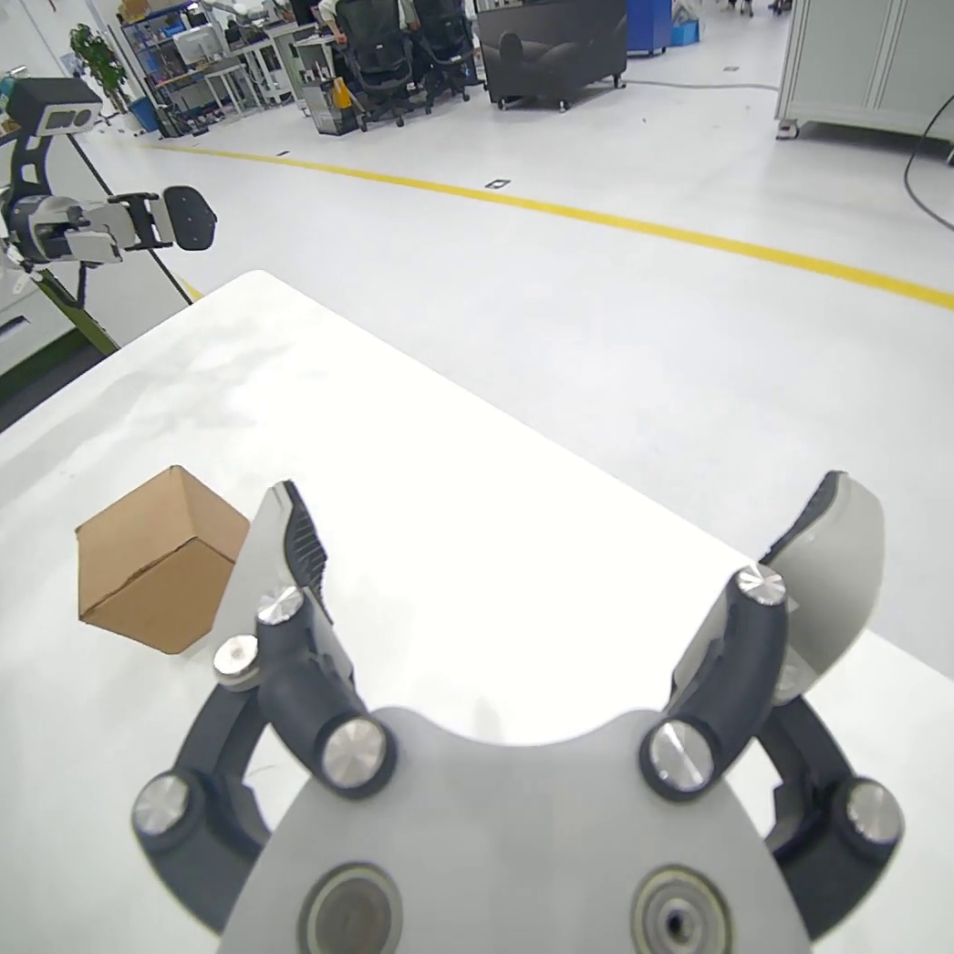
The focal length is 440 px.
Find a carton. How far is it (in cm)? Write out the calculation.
Pixel: (155, 562)
Endpoints: (121, 635), (185, 471)
Apparent size = √((185 - 121)² + (635 - 471)²) = 176 px
Physical size ≈ 11.3 cm
Depth = focal length · physical size / apparent size = 440 · 11.3 / 176 = 28.2 cm
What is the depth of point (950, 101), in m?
1.705
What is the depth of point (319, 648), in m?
0.076
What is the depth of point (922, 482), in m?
0.932
